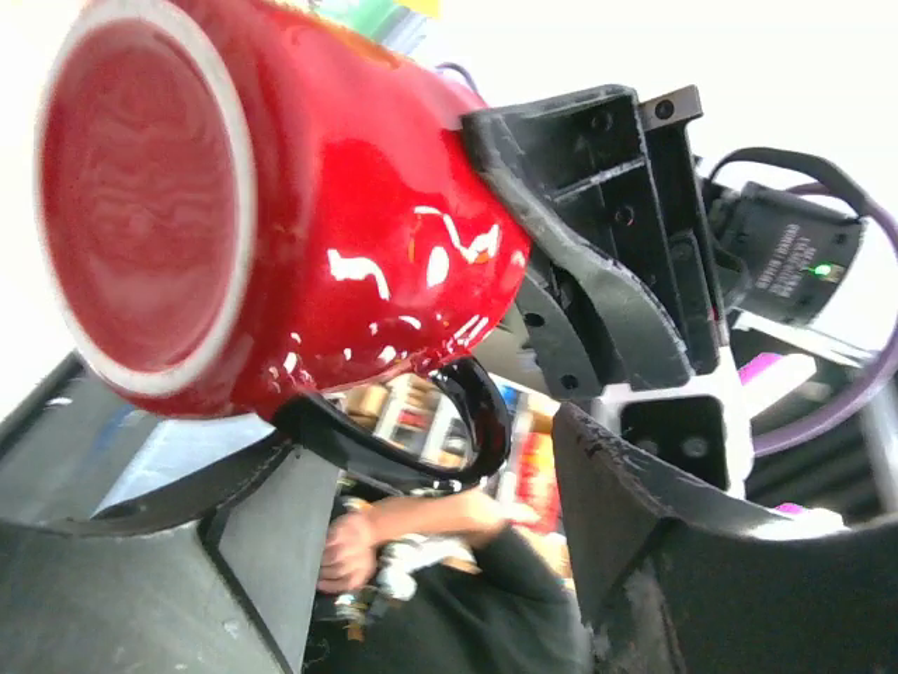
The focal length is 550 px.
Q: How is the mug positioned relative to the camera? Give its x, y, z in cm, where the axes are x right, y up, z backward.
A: (-2.7, 1.7, -8.4)
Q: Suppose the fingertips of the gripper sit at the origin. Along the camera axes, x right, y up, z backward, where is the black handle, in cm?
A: (-2.5, 0.4, 4.3)
